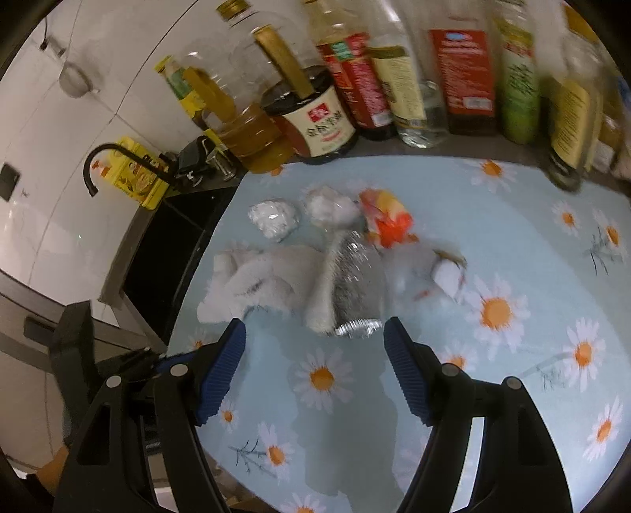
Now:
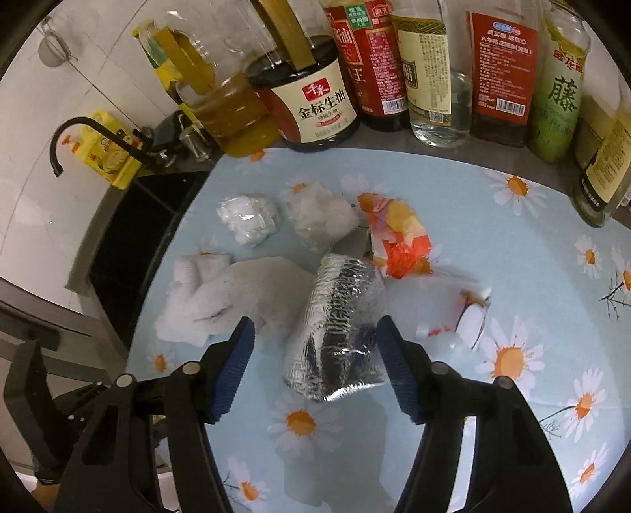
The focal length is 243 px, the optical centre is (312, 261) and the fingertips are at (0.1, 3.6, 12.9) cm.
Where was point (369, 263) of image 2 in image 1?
[365, 237]
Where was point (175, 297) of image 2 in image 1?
[215, 283]
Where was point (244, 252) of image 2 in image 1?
[270, 246]
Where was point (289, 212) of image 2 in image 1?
[305, 210]
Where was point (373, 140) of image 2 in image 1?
[371, 149]
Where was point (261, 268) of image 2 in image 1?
[285, 252]
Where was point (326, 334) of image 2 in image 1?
[336, 298]
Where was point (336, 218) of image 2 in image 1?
[341, 209]
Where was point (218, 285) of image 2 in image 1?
[252, 266]
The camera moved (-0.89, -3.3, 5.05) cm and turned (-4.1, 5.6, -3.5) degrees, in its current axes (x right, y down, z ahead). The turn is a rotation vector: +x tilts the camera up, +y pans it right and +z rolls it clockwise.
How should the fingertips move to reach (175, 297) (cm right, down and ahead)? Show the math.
Match in image 1: (215, 283)
Lens distortion: too large to triangulate
Depth: about 18.7 cm
Right of the camera: about -12.1 cm
Down from the camera: about 3.1 cm
From the fingertips = (right, down, depth) - fingertips = (-12.1, 3.1, 18.7) - (0.1, 3.6, 12.9) = (-12.2, -0.5, 5.8) cm
Would closing now pinch that exact spot? no
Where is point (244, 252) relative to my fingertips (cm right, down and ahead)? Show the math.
Match in image 1: (270, 246)
Lens distortion: small
With the camera's turn undone = (270, 246) rotated by (4.1, -5.6, 3.5) degrees = (246, 225)
Parallax in y = 225 - 252 = -27 px
Pixels from centre = 225 - 261 = -36 px
Depth = (focal length * move down - pixels from centre * move ahead) / parallax = (243 * (-3.3) - (-36) * 5.05) / (-27) = (-801.9 - (-181.8)) / (-27) = -620.1 / (-27) = 23.0 cm
Right of the camera: about -6.7 cm
Down from the camera: about -0.9 cm
From the fingertips = (right, down, depth) - fingertips = (-6.7, -0.9, 23.0) - (0.1, 3.6, 12.9) = (-6.8, -4.5, 10.1) cm
Would closing now pinch that exact spot? no
